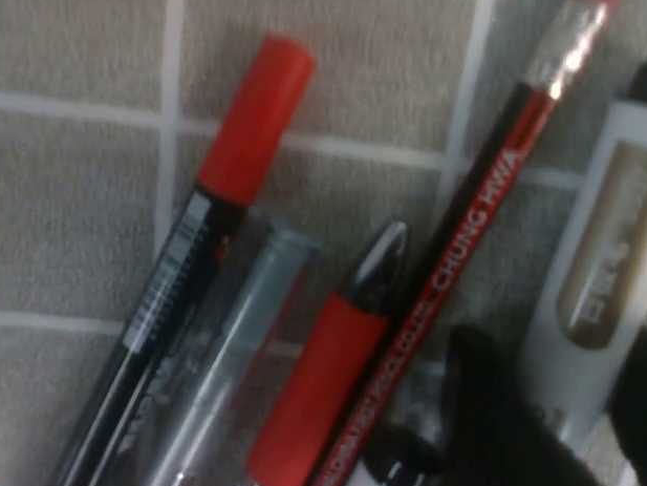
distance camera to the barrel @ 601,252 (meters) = 0.10
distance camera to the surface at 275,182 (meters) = 0.11
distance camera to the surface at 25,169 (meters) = 0.10
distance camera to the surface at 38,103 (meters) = 0.10
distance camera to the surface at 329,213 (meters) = 0.11
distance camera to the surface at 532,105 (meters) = 0.10
